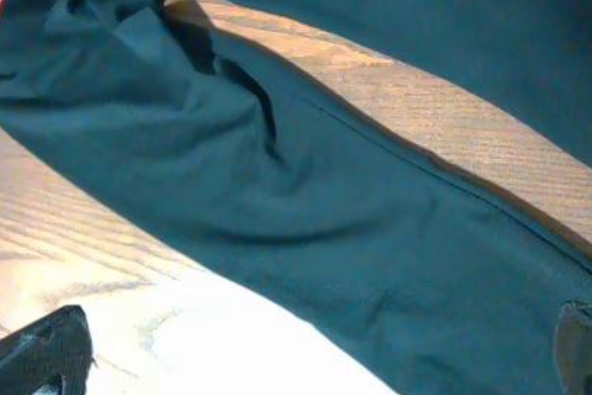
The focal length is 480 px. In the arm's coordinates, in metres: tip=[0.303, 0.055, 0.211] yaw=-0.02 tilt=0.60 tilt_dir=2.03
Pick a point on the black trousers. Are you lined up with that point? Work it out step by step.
Black trousers: at (366, 201)
Going straight down, the gripper lands at: (424, 255)
Error right in the image ≈ -0.037 m
Error up in the image ≈ 0.034 m
Image right, in the arm's axes = (cos(yaw), sin(yaw)) = (cos(-0.02), sin(-0.02)) = (1.000, -0.020)
Image up, in the arm's axes = (-sin(yaw), cos(yaw)) = (0.020, 1.000)
Move = error right × image right + error up × image up = -0.037 × (1.000, -0.020) + 0.034 × (0.020, 1.000) = (-0.036, 0.035) m
Goal = tip + move = (0.303, 0.055) + (-0.036, 0.035) = (0.267, 0.090) m
Distance to move = √((-0.036)² + 0.035²) = 0.050 m
Lined up (within 0.02 m)? 0.050 ≥ 0.02, so no
